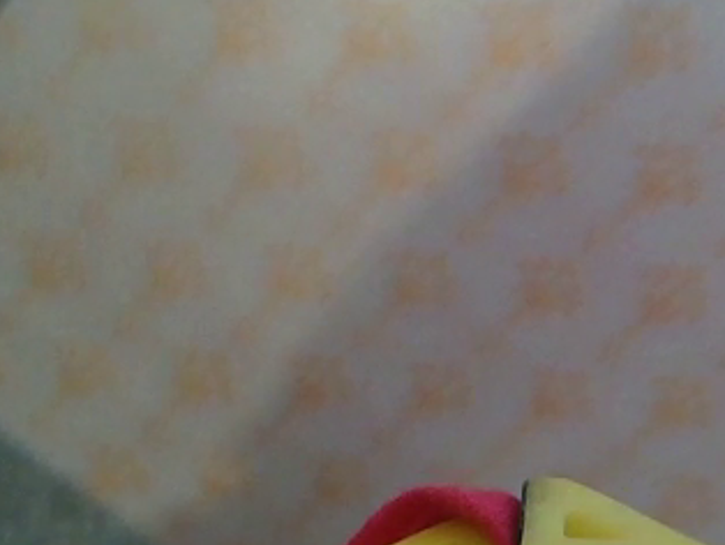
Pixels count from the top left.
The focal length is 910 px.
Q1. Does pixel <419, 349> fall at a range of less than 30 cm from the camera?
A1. Nope

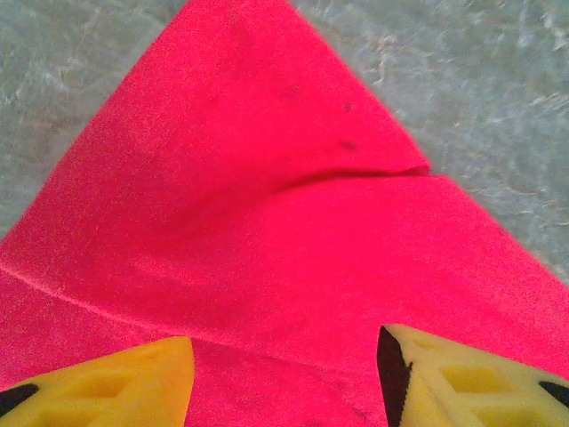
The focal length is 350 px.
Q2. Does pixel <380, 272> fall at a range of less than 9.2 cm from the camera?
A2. Nope

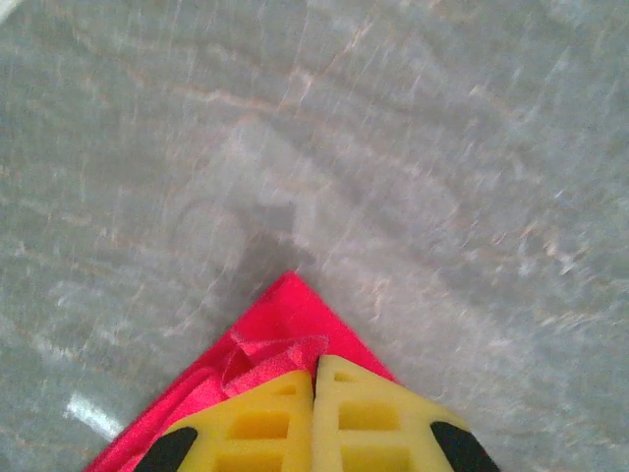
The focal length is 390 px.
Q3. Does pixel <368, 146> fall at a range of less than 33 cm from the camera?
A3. Yep

